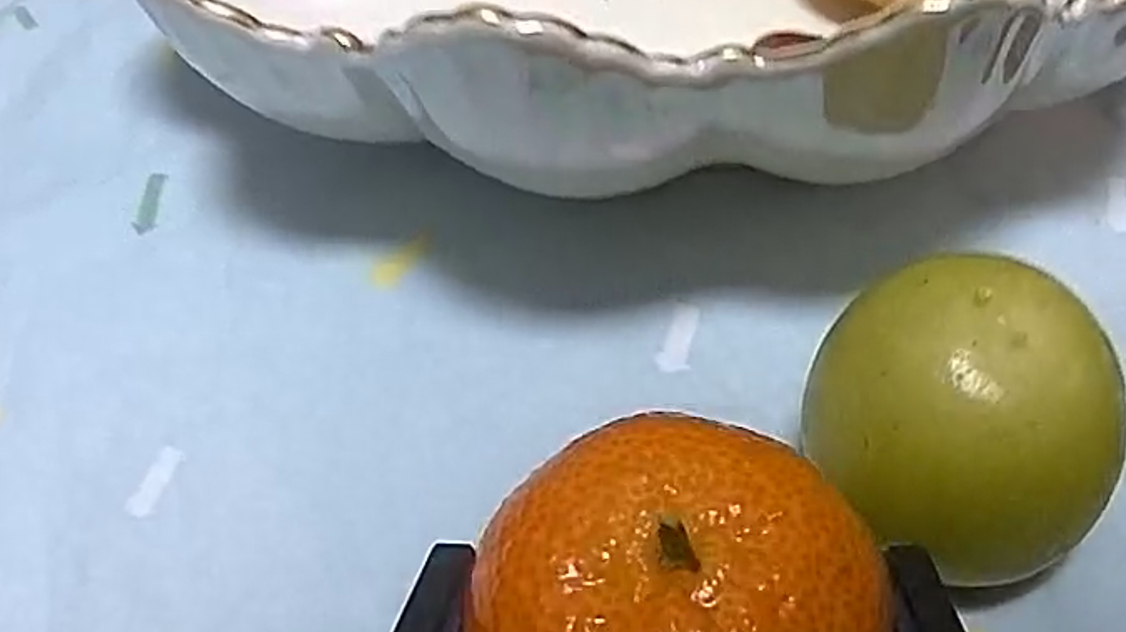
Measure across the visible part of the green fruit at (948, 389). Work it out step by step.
True size ≈ 4.6 cm
Endpoints: (854, 295), (1090, 531)
Size in the image = sqrt((1090 - 854)^2 + (531 - 295)^2) = 334 px
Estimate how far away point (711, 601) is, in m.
0.091
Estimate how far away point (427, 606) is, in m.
0.103
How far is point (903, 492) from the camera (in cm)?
12.5
